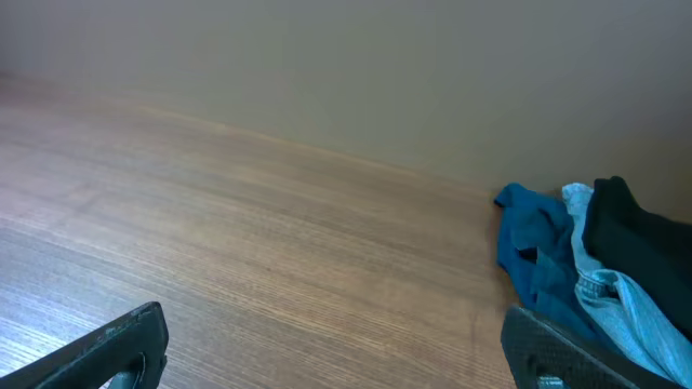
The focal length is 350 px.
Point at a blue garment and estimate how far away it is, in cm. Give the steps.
Pixel: (613, 298)
Edges: (587, 312), (635, 282)
Span in pixels = √((635 - 587)² + (312 - 282)²) = 57 px
Physical span ≈ 4.5 cm
Depth = focal length × physical span / span in pixels = 350 × 4.5 / 57 = 27.6 cm
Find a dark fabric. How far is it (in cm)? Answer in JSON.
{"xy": [638, 242], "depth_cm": 37.8}
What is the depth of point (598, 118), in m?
0.506
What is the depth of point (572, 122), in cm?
51.9
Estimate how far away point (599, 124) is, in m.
0.510
